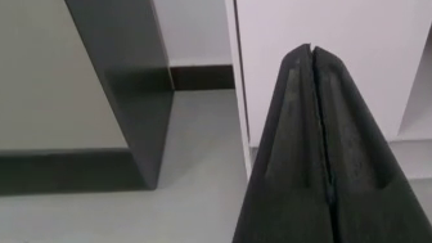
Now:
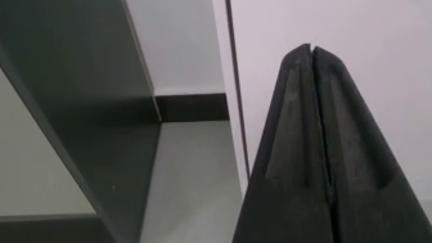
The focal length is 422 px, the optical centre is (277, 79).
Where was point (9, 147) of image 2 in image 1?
[69, 88]
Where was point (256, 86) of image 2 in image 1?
[250, 39]
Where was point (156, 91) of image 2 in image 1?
[170, 63]
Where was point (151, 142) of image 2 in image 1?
[165, 107]
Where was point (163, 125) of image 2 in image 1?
[176, 93]
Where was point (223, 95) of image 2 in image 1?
[229, 67]
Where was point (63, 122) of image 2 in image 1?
[109, 70]
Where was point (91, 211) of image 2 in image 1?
[124, 147]
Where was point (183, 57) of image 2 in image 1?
[193, 34]
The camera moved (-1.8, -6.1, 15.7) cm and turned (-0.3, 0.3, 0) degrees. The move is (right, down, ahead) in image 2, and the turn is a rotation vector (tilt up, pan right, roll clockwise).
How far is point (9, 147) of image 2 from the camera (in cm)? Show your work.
Same point in image 1: (69, 88)
Lens distortion: small
With the camera's turn undone = (69, 88) rotated by (0.3, -0.3, 0) degrees = (66, 86)
Disparity in y = 86 - 147 = -61 px
Pixels from centre = 86 - 79 = 7 px
Depth = (focal length * move down - pixels from centre * move ahead) / disparity = (422 * (-6.1) - 7 * 15.7) / (-61) = (-2574.2 - 109.9) / (-61) = -2684.1 / (-61) = 44.0 cm
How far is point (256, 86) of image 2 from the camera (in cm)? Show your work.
Same point in image 1: (250, 39)
Lens distortion: small
With the camera's turn undone = (250, 39) rotated by (0.3, -0.3, 0) degrees = (248, 37)
Disparity in y = 37 - 86 = -49 px
Pixels from centre = 37 - 79 = -42 px
Depth = (focal length * move down - pixels from centre * move ahead) / disparity = (422 * (-6.1) - (-42) * 15.7) / (-49) = (-2574.2 - (-659.4)) / (-49) = -1914.8 / (-49) = 39.1 cm
